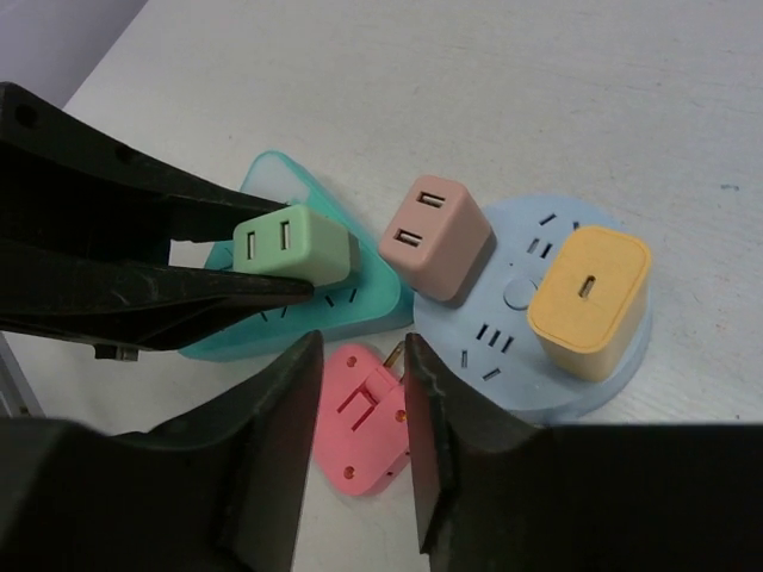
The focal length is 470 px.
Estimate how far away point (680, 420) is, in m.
0.183
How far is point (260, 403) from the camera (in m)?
0.088
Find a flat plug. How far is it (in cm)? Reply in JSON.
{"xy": [359, 417], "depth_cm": 22.6}
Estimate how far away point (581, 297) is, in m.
0.148
